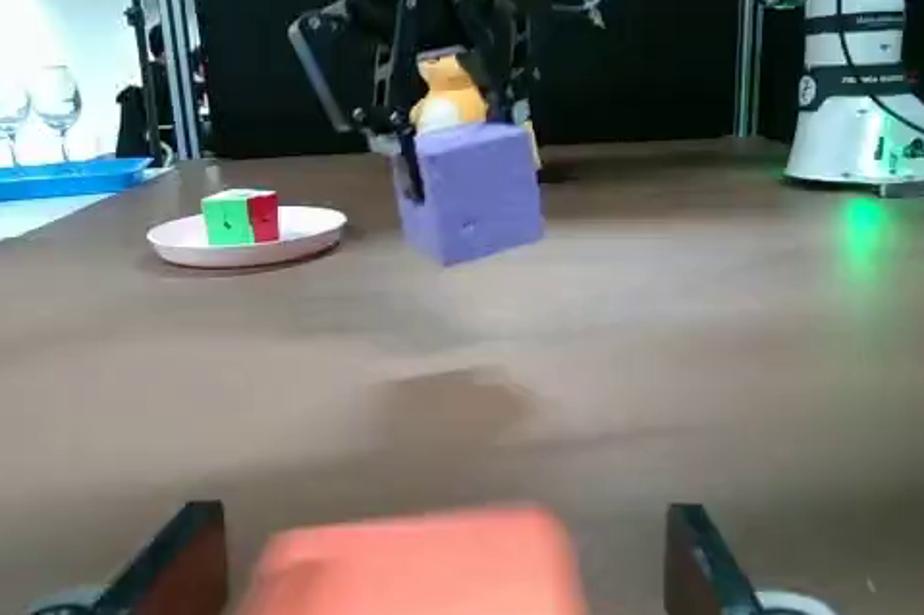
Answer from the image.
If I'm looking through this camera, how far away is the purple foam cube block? 0.341 m
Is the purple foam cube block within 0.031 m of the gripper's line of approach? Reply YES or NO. NO
